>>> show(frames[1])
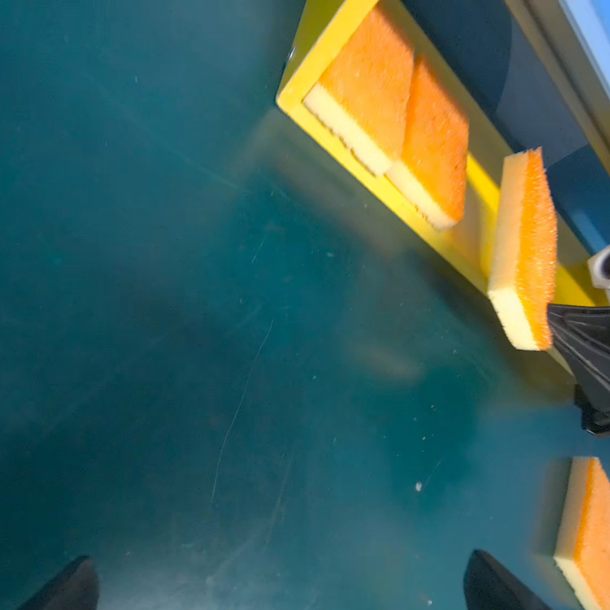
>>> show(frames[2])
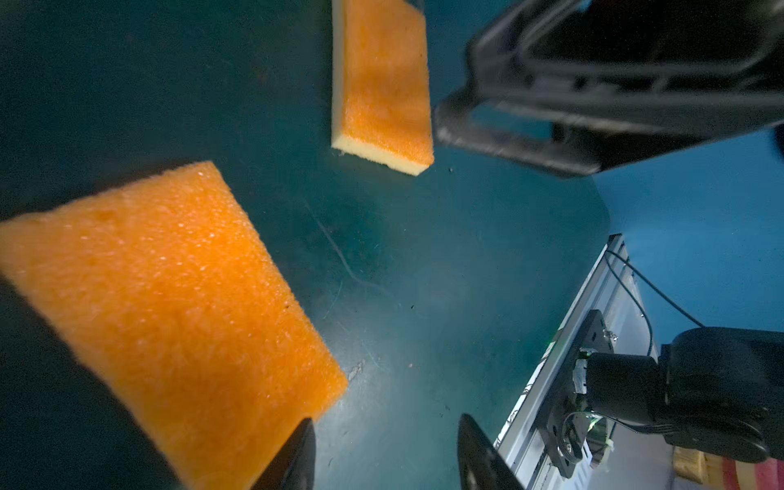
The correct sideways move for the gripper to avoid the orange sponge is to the right.
